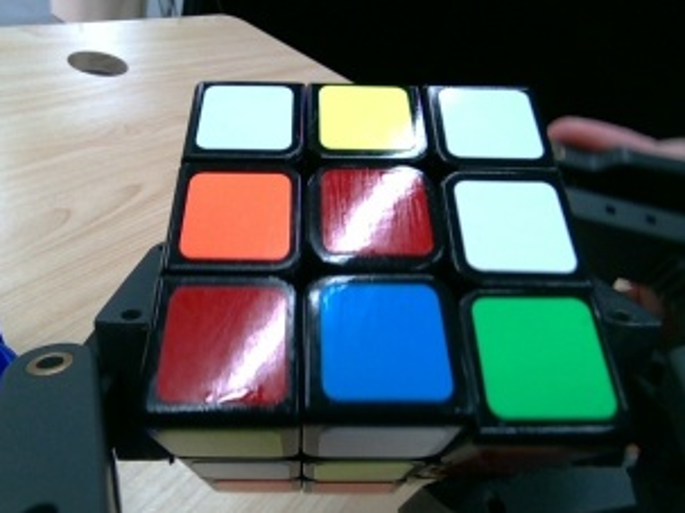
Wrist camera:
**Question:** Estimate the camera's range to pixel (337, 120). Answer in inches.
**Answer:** 3.4 in.

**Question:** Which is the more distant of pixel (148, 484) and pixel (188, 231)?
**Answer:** Pixel (148, 484).

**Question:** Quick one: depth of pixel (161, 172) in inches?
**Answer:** 12.7 in.

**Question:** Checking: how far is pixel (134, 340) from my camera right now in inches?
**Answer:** 2.8 in.

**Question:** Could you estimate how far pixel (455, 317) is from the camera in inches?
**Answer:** 2.8 in.

